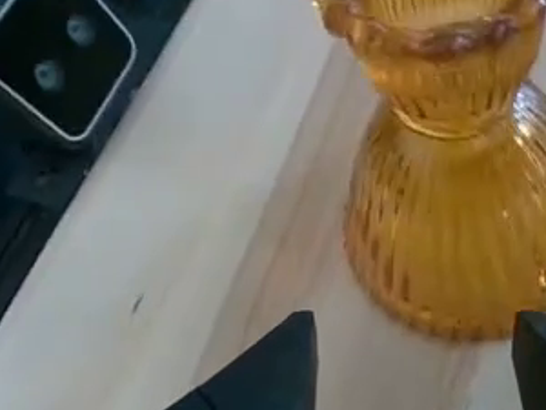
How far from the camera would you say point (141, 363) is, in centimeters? 17.3 cm.
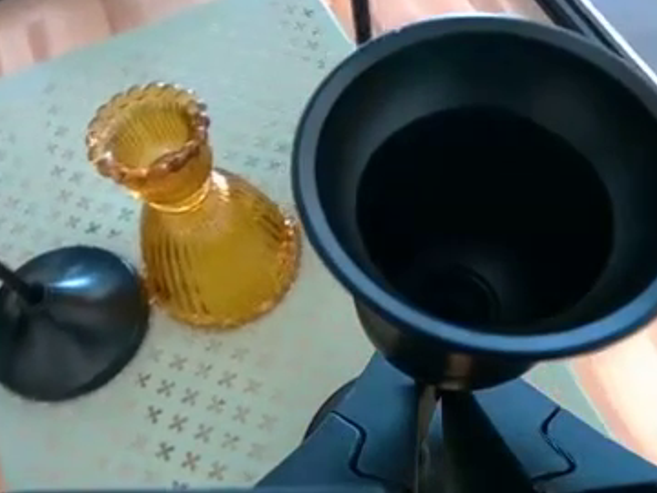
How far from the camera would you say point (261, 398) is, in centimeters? 23.7 cm.
